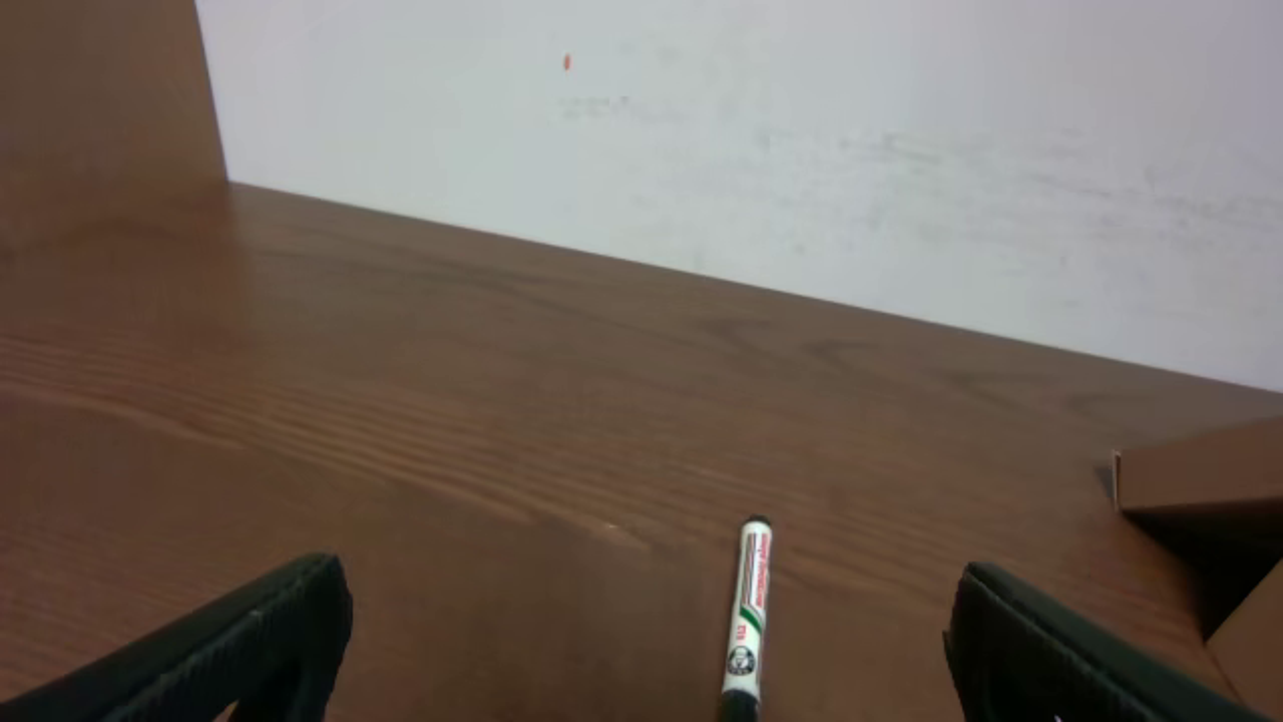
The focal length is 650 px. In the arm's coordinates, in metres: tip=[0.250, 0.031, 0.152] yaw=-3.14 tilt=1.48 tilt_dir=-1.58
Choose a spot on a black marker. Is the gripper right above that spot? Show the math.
Black marker: pixel (742, 682)
Where the gripper would land: below the image
Offset right in the image: about 0.058 m
Offset up in the image: about 0.088 m
Image right, in the arm's axes = (cos(yaw), sin(yaw)) = (cos(-3.14), sin(-3.14)) = (-1.000, -0.002)
Image up, in the arm's axes = (-sin(yaw), cos(yaw)) = (0.002, -1.000)
Move = offset right * image right + offset up * image up = 0.058 * (-1.000, -0.002) + 0.088 * (0.002, -1.000) = (-0.058, -0.088) m
Target = tip + move = (0.250, 0.031) + (-0.058, -0.088) = (0.192, -0.057) m
Distance to move = sqrt((-0.058)^2 + (-0.088)^2) = 0.105 m
Lined up (within 0.02 m)? 0.105 >= 0.02, so no
